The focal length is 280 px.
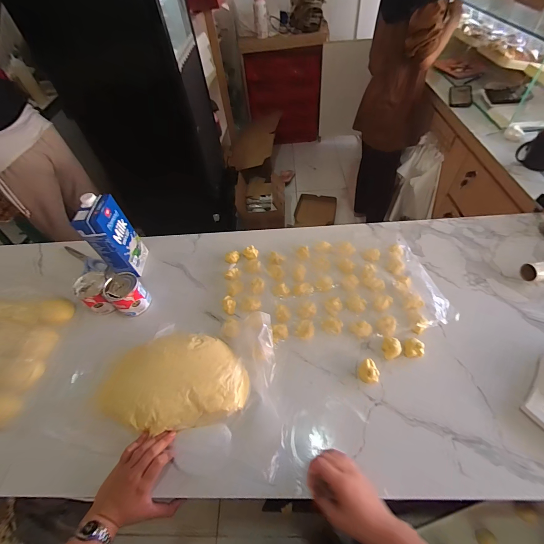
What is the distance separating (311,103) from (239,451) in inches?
97.77

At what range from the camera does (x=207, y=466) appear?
0.458m

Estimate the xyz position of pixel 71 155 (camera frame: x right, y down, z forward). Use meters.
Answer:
(-0.905, -0.528, 1.249)

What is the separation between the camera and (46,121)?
1.172 m

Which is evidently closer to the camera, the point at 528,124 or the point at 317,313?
the point at 317,313

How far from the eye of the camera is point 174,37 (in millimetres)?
1238

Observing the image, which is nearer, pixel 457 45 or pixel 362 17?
pixel 457 45

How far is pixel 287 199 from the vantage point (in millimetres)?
2091

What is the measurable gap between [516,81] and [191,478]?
174.6 centimetres

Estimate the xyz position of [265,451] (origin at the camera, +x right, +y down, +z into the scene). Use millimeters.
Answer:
(-10, 298, 459)

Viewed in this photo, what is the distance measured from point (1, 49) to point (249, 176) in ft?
4.774

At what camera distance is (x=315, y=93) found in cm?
219.7

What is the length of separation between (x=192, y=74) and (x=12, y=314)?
117.9cm

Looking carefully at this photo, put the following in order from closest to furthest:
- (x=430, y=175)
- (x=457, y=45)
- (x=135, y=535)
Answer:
(x=135, y=535), (x=430, y=175), (x=457, y=45)

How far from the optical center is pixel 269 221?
1811mm

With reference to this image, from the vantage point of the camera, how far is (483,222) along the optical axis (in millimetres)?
735

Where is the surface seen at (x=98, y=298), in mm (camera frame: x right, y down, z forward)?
(-385, 58, 615)

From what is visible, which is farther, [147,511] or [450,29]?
[450,29]

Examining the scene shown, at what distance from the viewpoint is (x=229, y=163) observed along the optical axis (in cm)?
203.4

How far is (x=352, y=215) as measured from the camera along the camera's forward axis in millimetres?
1946

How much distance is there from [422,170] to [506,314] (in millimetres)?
864

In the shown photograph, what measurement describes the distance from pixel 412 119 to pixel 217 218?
1.110 meters

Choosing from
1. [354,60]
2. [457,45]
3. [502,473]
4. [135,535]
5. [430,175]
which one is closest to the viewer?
[502,473]
